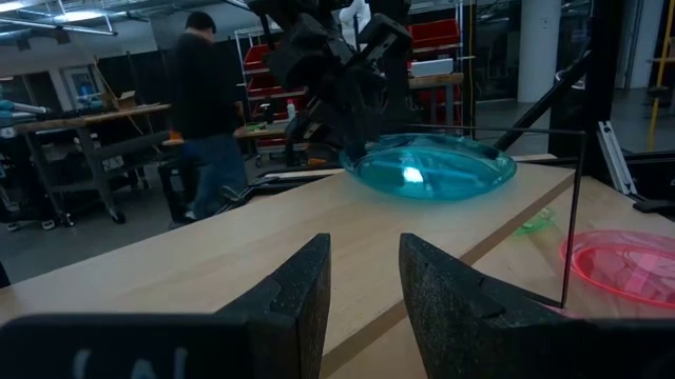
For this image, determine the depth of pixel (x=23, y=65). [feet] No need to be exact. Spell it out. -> Fourteen feet
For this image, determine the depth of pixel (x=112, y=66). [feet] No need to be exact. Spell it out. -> Fourteen feet
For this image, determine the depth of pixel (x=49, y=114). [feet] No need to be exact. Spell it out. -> Eleven feet
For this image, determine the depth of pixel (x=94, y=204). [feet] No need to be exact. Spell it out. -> Twelve feet
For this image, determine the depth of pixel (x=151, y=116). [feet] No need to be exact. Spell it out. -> Twelve feet
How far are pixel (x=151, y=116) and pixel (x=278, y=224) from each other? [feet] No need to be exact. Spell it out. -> Thirteen feet
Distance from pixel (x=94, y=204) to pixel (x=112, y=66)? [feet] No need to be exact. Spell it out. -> Six feet
